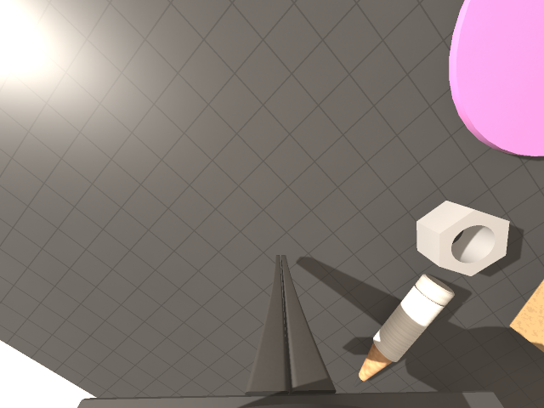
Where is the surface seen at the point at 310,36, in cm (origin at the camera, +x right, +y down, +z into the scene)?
(1.7, -7.6, 9.2)

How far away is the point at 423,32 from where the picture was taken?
91mm

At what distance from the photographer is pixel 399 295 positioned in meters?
0.129

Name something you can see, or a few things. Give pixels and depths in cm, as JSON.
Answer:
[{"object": "marker", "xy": [405, 325], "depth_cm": 11.8}, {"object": "nut", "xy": [471, 242], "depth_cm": 11.1}]

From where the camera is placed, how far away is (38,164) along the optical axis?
11.0 cm

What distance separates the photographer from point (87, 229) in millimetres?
120

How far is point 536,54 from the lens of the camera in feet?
0.291

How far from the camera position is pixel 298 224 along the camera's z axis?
0.383 feet

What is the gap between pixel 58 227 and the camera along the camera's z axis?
0.393ft

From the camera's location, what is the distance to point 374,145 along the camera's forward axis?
104 millimetres

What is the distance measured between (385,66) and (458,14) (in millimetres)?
35

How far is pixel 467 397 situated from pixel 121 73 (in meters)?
0.183

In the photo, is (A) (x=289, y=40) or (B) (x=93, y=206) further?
(B) (x=93, y=206)

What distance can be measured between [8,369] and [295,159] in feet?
0.868

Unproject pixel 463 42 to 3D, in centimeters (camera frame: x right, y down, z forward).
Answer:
(8.3, -7.0, 8.8)

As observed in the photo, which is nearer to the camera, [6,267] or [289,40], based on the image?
[289,40]

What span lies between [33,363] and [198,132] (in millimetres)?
217
